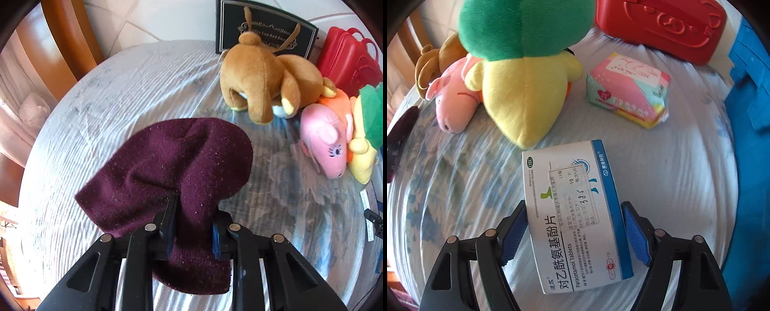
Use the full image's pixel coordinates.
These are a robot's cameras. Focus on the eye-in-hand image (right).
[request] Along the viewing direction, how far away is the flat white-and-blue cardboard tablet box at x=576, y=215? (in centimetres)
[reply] 9.6cm.
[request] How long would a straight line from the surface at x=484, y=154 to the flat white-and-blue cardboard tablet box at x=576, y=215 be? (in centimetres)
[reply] 11.3cm.
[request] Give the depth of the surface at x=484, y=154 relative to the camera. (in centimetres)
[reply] 13.5cm.
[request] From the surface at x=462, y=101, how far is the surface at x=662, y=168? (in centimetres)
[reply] 21.9cm.
